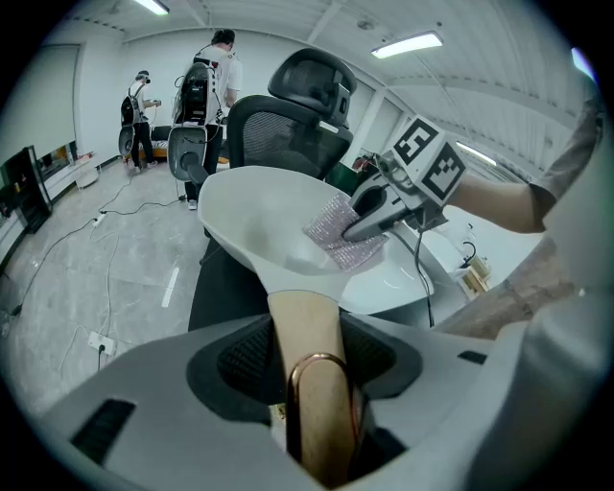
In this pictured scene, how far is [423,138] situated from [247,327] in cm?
22.4

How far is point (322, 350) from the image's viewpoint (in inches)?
2.95

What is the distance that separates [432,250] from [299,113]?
0.755 metres

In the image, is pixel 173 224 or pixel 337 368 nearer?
pixel 337 368

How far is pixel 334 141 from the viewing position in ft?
1.503

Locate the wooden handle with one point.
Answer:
(305, 320)

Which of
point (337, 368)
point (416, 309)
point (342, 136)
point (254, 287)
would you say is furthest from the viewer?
point (342, 136)

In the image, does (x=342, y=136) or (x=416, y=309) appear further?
(x=342, y=136)

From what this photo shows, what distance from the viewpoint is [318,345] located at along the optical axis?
77mm

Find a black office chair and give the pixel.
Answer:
(307,96)

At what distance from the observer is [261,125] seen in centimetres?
28.6

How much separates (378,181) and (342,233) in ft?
0.325

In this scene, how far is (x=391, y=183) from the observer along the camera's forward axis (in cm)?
17.2

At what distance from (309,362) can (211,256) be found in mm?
209

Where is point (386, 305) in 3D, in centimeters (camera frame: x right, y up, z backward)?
(16.3, -12.3, -25.7)

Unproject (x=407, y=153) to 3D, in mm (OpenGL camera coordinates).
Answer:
(116, 104, -129)

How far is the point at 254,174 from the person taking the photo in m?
0.276

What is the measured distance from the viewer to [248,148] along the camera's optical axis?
326 millimetres

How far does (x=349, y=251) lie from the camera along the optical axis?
0.744 feet
